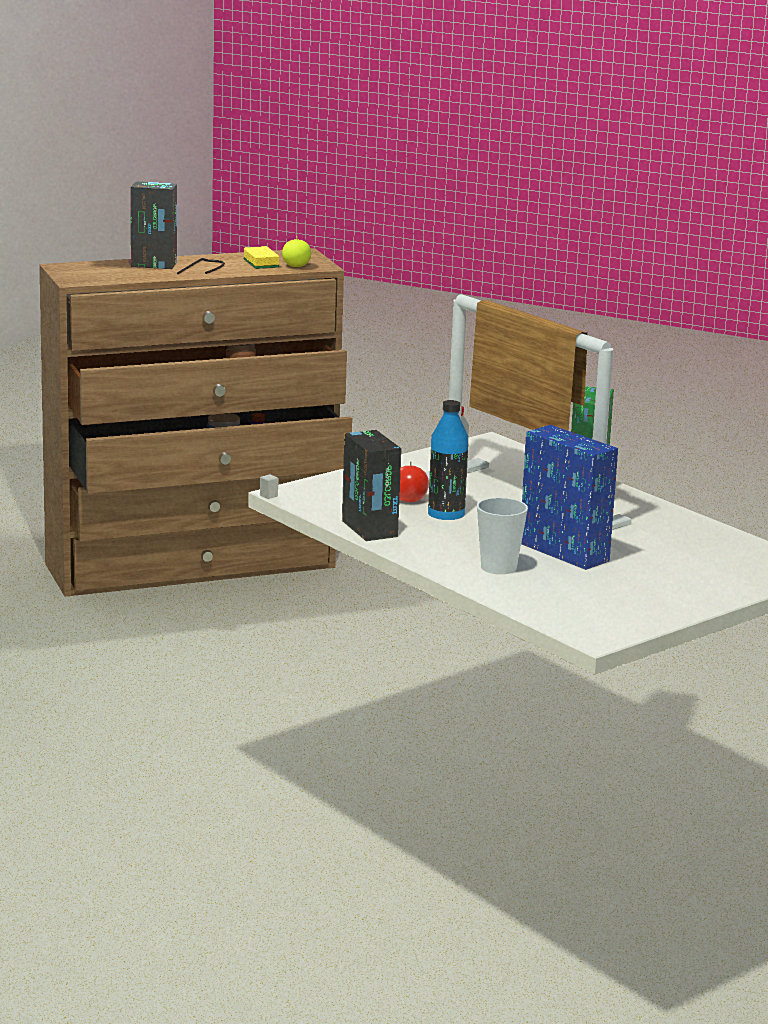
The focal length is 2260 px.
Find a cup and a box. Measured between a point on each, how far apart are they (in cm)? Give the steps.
Cup: pixel (500, 533), depth ≈ 365.9 cm
Box: pixel (569, 496), depth ≈ 371.3 cm
Gap in the image plane ≈ 13.1 cm
Depth gap = 371.3 − 365.9 = 5.4 cm
Straight-line distance = √(gap in the image plane² + depth gap²) = √(13.1² + 5.4²) = 14.2 cm
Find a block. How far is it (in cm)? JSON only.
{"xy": [268, 486], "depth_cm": 397.2}
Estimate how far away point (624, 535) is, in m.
3.88
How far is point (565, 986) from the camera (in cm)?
371.6
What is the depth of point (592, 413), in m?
4.01
